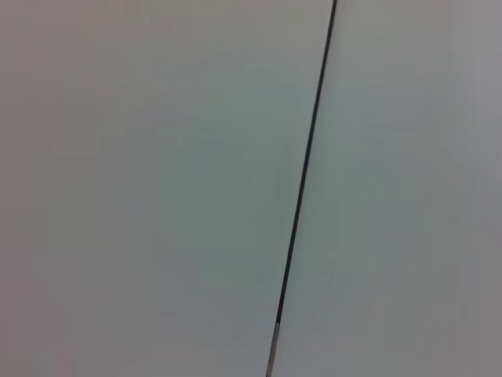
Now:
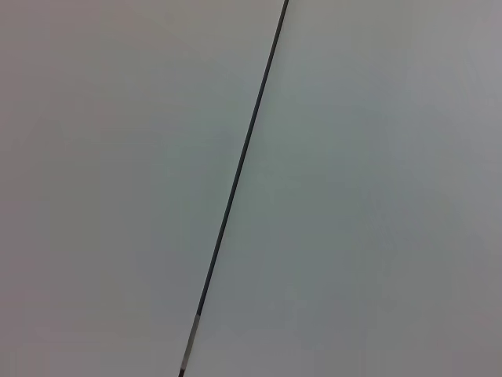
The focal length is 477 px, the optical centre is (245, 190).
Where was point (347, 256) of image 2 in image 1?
[424, 252]
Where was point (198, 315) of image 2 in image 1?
[278, 323]
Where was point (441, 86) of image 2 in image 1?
out of view
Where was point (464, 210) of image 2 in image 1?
out of view
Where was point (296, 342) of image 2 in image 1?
[381, 344]
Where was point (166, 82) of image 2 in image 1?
[224, 96]
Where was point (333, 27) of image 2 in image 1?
[386, 20]
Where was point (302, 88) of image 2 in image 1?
[359, 85]
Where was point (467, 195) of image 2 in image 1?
out of view
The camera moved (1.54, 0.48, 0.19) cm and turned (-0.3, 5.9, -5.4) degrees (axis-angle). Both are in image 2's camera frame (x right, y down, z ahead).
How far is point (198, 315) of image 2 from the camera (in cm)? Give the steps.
In image 1: (278, 323)
Lens distortion: small
Corrected for the turn = (278, 323) rotated by (0.3, -5.9, 5.4) degrees = (216, 320)
Parallax in x = 216 - 198 = 18 px
Pixels from centre = 216 - 245 = -29 px
Depth = (focal length * move right - pixels from centre * move ahead) / parallax = (477 * 1.54 - (-29) * 0.19) / 18 = (734.58 - (-5.51)) / 18 = 740.09 / 18 = 41.1 cm
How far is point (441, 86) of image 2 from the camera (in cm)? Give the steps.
In image 1: out of view, so can't triangulate
Estimated depth ≈ 47.0 cm
